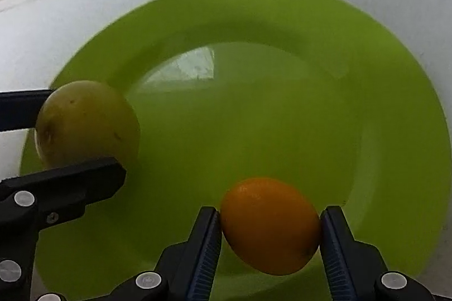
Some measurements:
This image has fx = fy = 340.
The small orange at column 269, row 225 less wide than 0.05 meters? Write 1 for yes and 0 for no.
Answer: 1
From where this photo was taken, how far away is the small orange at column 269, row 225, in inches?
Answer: Depth: 4.2 inches.
